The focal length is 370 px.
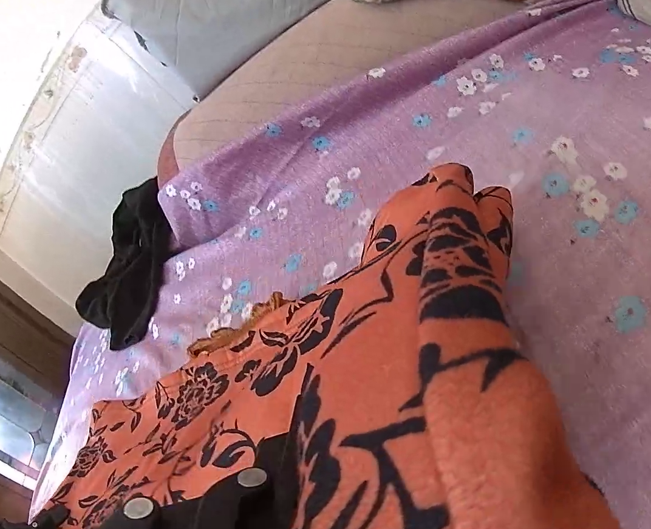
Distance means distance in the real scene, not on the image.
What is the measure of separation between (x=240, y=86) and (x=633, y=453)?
656mm

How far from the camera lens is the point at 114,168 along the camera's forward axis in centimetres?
87.7

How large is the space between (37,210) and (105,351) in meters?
0.651

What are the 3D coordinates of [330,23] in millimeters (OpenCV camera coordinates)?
(5, -376, 493)

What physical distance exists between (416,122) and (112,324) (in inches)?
23.81

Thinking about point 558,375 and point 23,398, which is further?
point 23,398

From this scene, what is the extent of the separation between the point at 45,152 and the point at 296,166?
2.703ft

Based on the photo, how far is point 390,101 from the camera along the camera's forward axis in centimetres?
46.4

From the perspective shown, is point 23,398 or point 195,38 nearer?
point 195,38

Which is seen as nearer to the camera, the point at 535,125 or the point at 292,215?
the point at 535,125

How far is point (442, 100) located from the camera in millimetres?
421

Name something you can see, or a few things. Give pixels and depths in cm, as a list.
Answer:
- crumpled black garment (127, 267): 65.3 cm

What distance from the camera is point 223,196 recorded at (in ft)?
1.954

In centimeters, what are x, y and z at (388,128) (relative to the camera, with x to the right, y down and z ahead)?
(7.8, -17.3, 44.6)

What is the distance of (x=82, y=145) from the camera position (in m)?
0.823

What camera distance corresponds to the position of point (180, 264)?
60.6 cm

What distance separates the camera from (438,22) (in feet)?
1.391

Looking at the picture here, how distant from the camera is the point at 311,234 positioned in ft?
1.359
